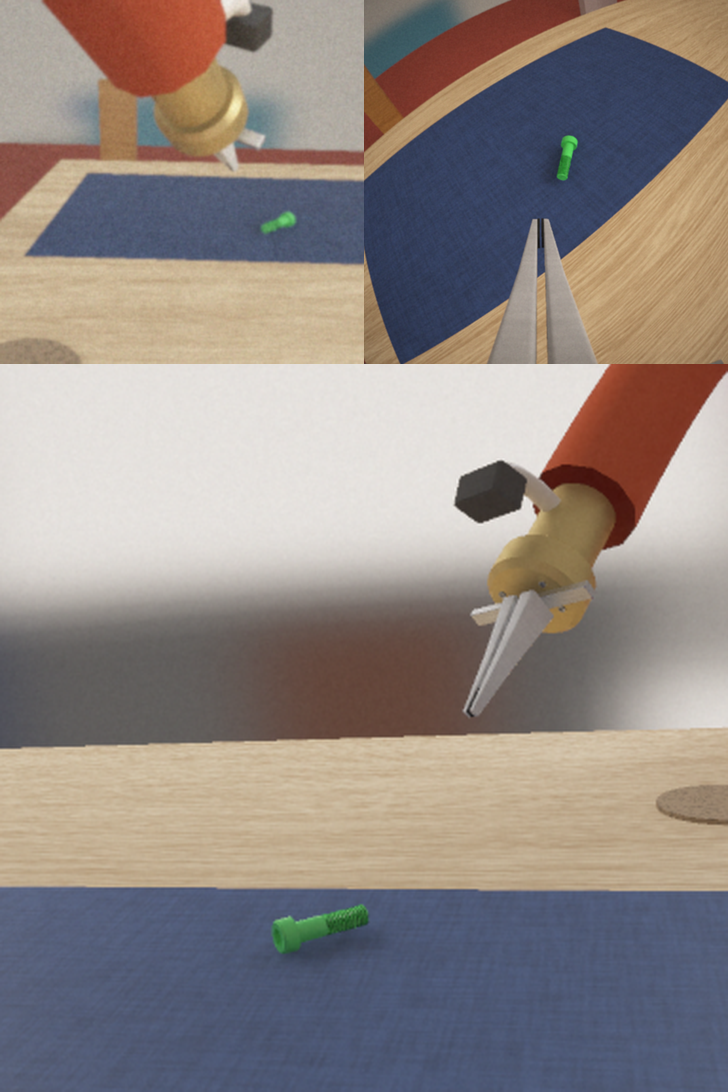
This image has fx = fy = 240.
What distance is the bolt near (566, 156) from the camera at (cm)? around 26.8 cm
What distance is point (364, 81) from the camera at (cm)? around 121.8 cm
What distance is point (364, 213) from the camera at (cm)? around 30.9 cm
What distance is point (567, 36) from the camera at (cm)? around 46.5 cm
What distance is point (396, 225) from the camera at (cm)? around 28.3 cm
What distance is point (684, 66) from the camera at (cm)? around 34.4 cm
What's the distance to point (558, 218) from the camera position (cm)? around 24.6 cm
